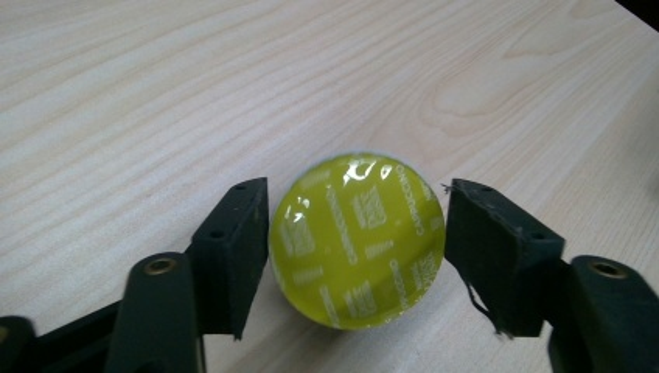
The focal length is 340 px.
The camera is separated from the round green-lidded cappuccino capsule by nine centimetres.
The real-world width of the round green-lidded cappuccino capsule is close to five centimetres.
